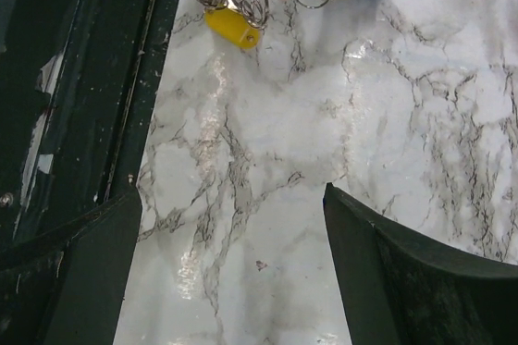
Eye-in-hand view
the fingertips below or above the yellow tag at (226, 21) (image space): Below.
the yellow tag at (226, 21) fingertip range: 0.177 meters.
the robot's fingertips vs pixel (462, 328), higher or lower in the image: Higher.
